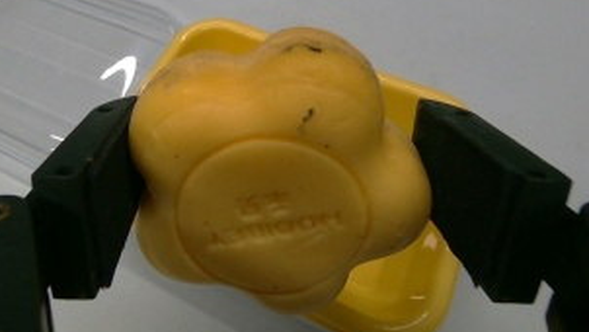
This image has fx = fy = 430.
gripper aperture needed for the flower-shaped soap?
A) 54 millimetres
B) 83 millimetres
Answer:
A)
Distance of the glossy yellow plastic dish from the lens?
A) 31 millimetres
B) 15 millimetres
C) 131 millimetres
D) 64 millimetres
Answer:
C)
